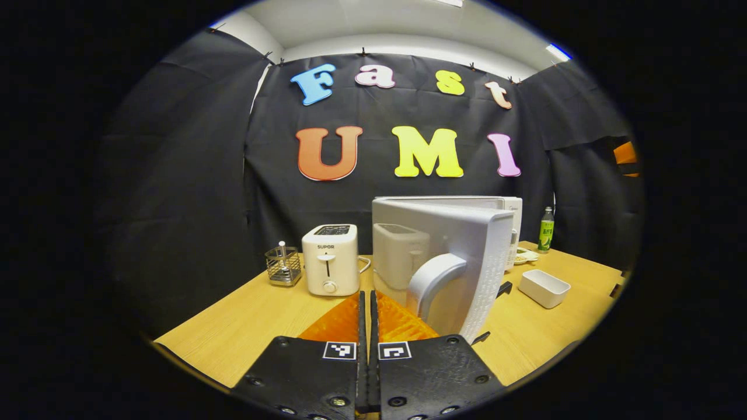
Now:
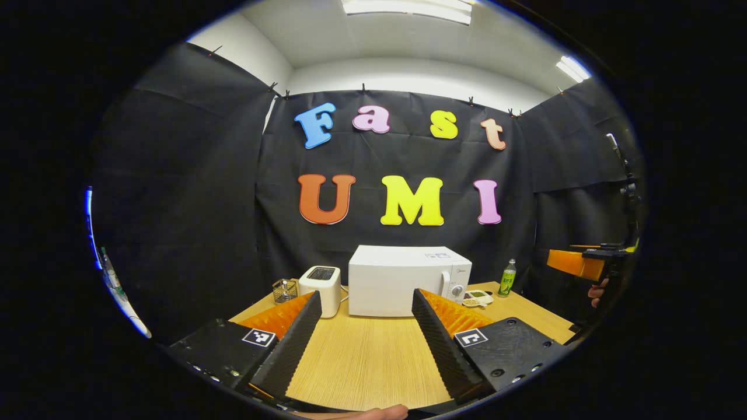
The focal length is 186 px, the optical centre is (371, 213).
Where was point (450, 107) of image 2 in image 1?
[454, 69]
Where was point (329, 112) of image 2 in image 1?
[328, 71]
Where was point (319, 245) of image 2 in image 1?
[322, 207]
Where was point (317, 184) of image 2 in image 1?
[319, 137]
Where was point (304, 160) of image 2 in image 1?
[302, 116]
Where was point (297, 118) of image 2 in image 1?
[294, 79]
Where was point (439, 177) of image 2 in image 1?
[452, 128]
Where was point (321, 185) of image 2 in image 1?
[324, 139]
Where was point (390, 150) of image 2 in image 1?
[398, 103]
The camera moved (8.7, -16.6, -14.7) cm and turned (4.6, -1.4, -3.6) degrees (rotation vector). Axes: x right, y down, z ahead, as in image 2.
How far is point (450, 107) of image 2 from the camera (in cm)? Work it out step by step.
Same point in image 1: (454, 69)
Lens distortion: too large to triangulate
Depth by eye ≈ 98.1 cm
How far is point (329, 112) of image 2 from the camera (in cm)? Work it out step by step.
Same point in image 1: (328, 71)
Lens distortion: too large to triangulate
Depth by eye ≈ 97.9 cm
